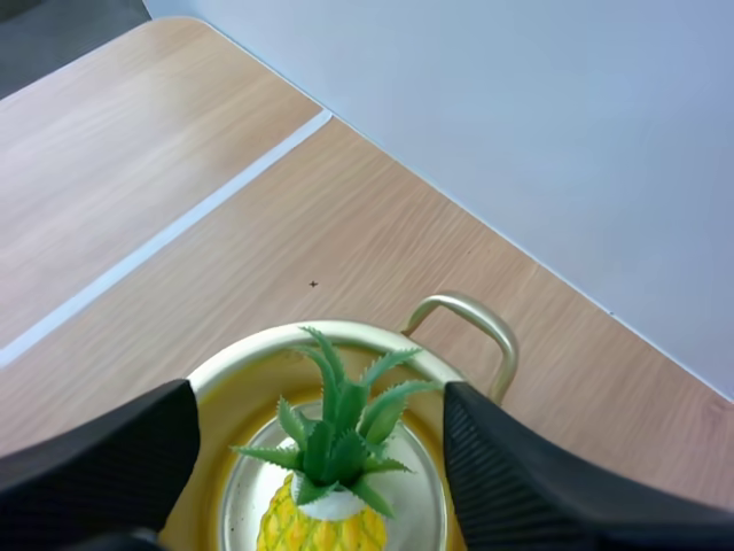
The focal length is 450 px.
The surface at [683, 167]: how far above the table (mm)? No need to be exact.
125
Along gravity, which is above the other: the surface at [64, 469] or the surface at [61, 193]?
surface at [64, 469]
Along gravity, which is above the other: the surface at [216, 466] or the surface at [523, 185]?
surface at [523, 185]
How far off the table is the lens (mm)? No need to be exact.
269
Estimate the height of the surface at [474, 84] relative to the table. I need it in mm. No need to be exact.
105
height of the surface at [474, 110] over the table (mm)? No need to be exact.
89
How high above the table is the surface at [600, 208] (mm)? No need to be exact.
78
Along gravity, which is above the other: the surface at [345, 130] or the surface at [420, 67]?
surface at [420, 67]
